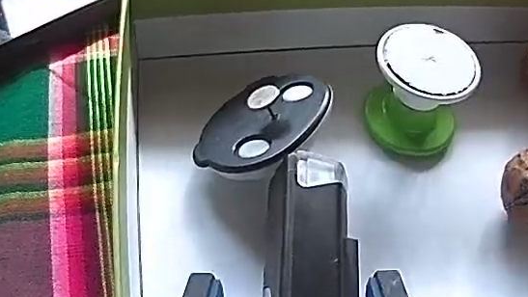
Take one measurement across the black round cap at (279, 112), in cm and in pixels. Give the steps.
Actual size ≈ 4.7 cm
Opposite edges: (203, 167), (322, 82)
Size in pixels = sqrt((322 - 203)^2 + (167 - 82)^2) = 146 px
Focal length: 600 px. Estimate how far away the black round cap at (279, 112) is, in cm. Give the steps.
Distance from the camera = focal length * actual size / size in pixels = 600 * 4.7 / 146 = 19.3 cm
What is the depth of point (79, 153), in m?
0.192
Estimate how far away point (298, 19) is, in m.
0.216
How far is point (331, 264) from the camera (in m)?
0.145
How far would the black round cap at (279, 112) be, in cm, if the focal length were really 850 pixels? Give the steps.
Distance from the camera = focal length * actual size / size in pixels = 850 * 4.7 / 146 = 27.4 cm
